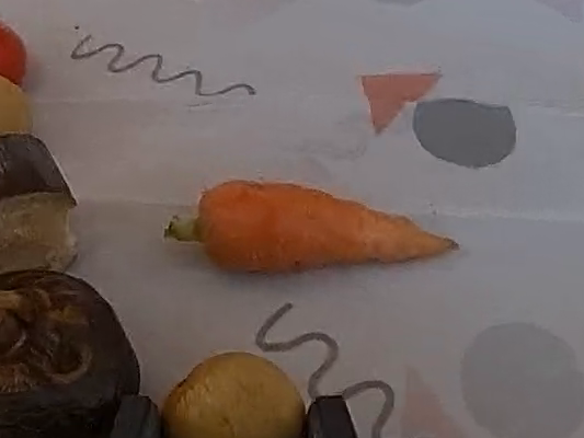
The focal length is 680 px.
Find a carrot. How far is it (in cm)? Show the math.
Pixel: (248, 226)
Endpoints: (170, 223), (427, 231)
Size in the image = √((427 − 170)² + (231 − 223)²) = 257 px
Real size ≈ 6.1 cm
Distance from the camera = focal length × real size ÷ size in the image = 680 × 6.1 ÷ 257 = 16.1 cm
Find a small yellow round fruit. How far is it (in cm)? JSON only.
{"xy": [236, 418], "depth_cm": 11.4}
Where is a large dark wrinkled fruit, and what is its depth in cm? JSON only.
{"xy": [23, 369], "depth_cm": 11.8}
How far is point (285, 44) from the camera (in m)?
0.216
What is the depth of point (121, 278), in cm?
16.0
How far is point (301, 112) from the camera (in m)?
0.194
